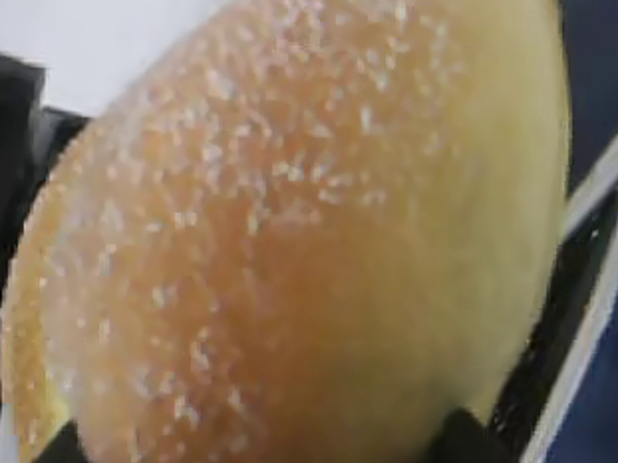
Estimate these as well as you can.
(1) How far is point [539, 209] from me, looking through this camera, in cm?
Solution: 11.1 centimeters
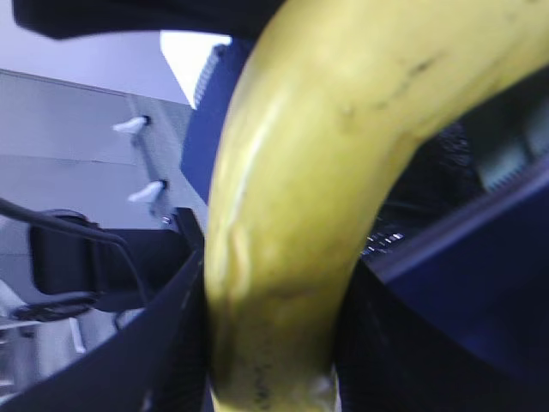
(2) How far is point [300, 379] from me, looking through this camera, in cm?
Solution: 9.6 centimeters
